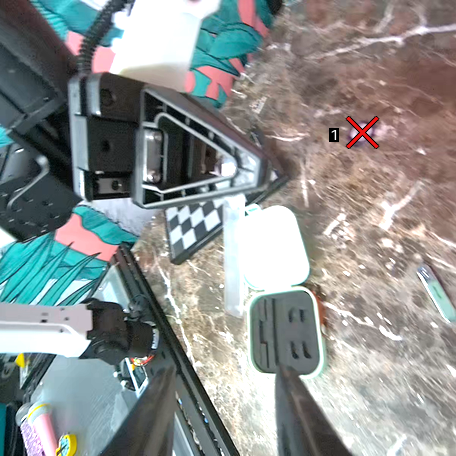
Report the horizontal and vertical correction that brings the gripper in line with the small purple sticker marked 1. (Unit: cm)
right by 21.3 cm and up by 4.3 cm
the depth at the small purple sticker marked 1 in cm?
39.3 cm
